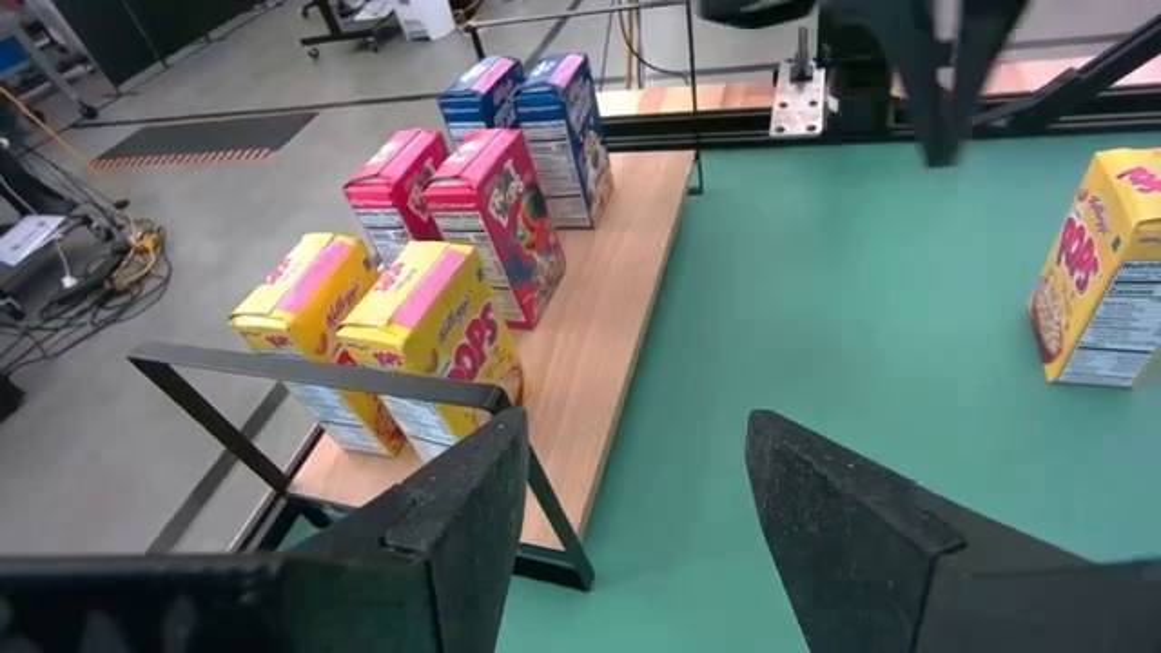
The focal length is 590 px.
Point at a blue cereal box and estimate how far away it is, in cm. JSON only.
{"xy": [557, 115], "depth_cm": 43.0}
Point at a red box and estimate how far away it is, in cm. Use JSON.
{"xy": [485, 198], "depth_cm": 35.8}
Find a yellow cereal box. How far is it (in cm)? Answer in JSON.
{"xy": [1094, 305], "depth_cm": 31.8}
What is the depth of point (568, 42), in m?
3.342
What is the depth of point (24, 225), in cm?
263.0
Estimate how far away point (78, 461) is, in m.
1.735
